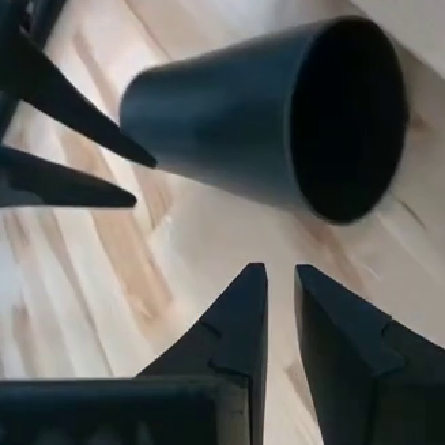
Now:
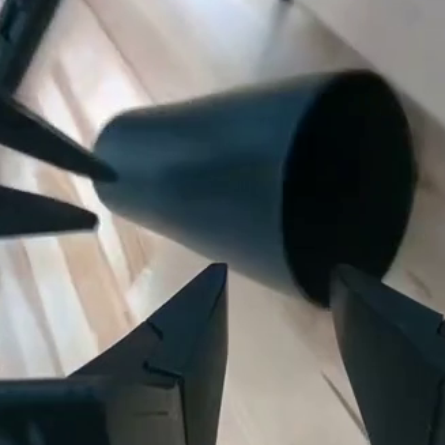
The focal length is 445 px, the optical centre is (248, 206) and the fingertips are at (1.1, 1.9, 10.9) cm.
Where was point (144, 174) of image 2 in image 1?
[167, 125]
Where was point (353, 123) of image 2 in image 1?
[351, 65]
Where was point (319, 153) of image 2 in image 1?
[321, 94]
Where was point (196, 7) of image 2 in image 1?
out of view
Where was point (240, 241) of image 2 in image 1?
[255, 177]
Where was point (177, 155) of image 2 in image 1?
[194, 106]
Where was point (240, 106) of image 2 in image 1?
[247, 57]
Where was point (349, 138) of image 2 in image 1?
[348, 79]
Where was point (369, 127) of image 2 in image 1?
[365, 69]
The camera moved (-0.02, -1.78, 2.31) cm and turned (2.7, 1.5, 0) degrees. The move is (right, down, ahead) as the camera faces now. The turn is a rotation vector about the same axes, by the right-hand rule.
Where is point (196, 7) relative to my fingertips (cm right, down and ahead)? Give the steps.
Match in image 1: out of view, so can't triangulate
Depth by eye ≈ 27.7 cm
Right of the camera = (x - centre x) × depth / focal length = (196 - 248) × 27.7 / 445 = -3.2 cm
Down from the camera = (y - centre y) × depth / focal length = (7 - 206) × 27.7 / 445 = -12.4 cm
Offset = (right, down, depth) - fingertips = (-3.2, -12.4, 27.7) - (1.1, 1.9, 10.9) = (-4.3, -14.3, 16.8) cm
Between the fingers? no
